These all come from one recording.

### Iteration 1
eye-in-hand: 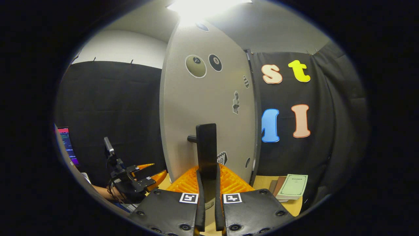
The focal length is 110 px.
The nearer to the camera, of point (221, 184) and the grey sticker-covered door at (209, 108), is point (221, 184).

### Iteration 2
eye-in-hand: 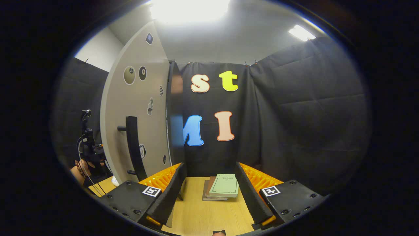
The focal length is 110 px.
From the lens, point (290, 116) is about 61.4 cm away.
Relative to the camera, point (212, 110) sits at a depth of 93.0 cm.

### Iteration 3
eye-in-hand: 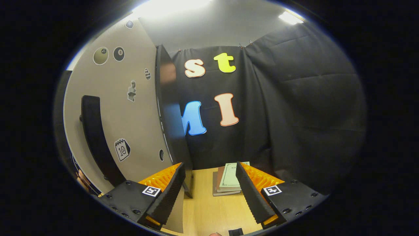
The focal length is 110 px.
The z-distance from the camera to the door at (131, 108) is 19.0 cm.
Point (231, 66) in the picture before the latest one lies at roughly 102.8 cm from the camera.
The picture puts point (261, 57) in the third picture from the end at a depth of 78.6 cm.
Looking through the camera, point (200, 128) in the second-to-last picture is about 90.1 cm away.
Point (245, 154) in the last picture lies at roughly 79.6 cm from the camera.
